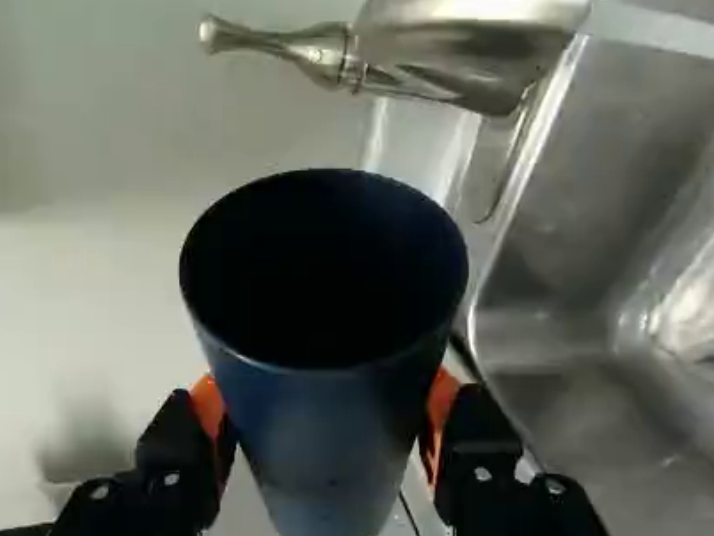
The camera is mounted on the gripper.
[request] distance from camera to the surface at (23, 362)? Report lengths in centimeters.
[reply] 48.9
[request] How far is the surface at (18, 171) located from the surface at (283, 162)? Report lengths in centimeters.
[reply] 25.8
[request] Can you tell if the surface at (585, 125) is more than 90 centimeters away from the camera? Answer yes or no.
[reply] no
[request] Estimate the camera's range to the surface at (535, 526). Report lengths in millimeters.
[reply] 114
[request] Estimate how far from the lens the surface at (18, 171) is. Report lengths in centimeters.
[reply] 38.5
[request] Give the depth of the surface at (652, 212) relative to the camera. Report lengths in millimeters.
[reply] 447
